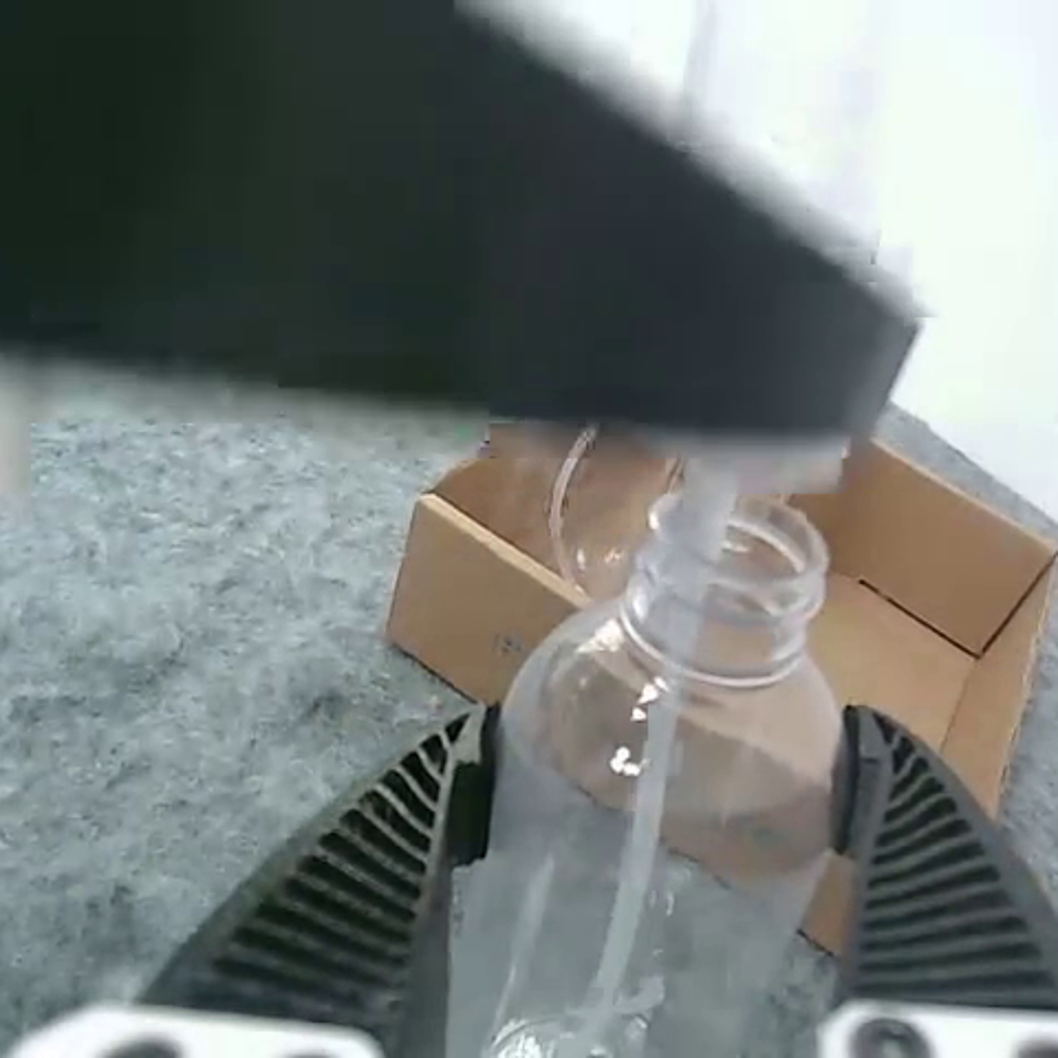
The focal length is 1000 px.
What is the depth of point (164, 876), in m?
0.207
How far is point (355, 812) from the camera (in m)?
0.105
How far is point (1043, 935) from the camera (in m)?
0.086
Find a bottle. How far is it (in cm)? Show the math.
Pixel: (602, 946)
Edge pixels: (499, 768), (829, 799)
Span in the image = √((829 - 499)² + (799 - 768)²) = 331 px
True span ≈ 4.0 cm
Distance = focal length · true span / span in the image = 1000 · 4.0 / 331 = 12.1 cm
